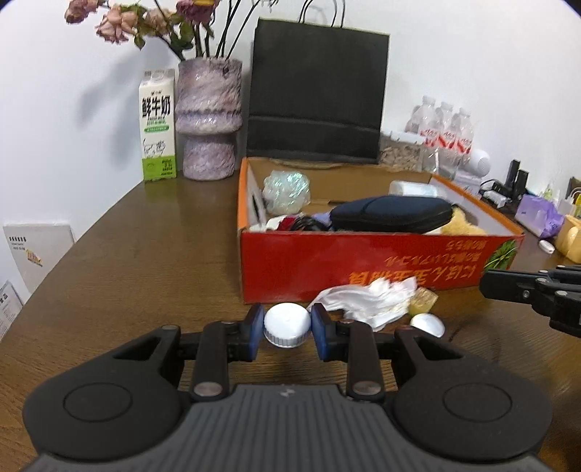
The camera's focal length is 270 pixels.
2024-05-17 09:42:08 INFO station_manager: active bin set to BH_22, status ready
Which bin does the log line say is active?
BH_22
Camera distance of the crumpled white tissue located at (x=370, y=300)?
Somewhere near 188 millimetres.
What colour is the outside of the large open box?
Red
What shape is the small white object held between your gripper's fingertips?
Round
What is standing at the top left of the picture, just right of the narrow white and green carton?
A vase of flowers
